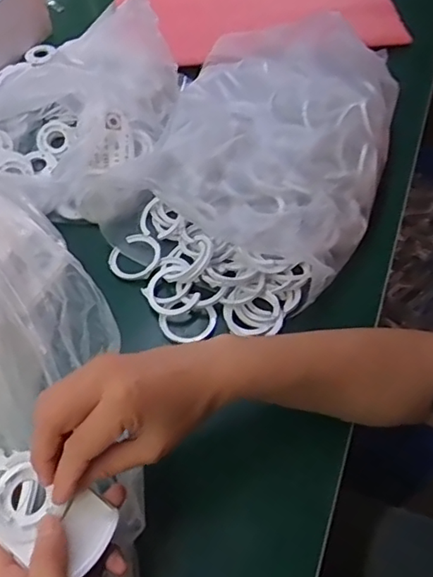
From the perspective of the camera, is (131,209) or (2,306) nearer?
(2,306)

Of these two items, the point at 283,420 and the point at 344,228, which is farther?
the point at 344,228

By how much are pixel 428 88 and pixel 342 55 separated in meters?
0.210

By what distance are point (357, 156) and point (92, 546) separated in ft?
1.323

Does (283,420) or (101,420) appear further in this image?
(283,420)

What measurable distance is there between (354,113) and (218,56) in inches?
8.47

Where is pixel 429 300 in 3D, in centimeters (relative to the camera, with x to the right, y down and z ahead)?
(33.2, 1.9, 87.0)

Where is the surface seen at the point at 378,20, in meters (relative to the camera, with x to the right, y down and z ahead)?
(0.214, -0.354, 0.714)

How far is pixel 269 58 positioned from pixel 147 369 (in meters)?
0.447

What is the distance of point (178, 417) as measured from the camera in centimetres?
34.5

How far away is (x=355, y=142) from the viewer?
0.534 m

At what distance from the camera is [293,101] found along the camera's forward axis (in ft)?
1.856

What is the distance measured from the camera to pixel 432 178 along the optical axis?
975 millimetres

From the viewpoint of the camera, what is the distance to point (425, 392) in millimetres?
411

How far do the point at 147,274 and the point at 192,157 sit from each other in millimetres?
124

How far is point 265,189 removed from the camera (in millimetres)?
521

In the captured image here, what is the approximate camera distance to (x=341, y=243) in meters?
0.526

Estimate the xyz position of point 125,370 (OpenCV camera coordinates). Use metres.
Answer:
(-0.056, 0.050, 0.336)

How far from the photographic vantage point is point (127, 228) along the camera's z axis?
565 mm

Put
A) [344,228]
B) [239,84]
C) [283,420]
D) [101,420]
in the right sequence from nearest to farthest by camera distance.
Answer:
[101,420]
[283,420]
[344,228]
[239,84]

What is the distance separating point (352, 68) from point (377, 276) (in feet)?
0.747

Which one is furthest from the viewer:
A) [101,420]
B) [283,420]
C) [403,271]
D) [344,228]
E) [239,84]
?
[403,271]

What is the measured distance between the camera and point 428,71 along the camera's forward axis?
28.36 inches
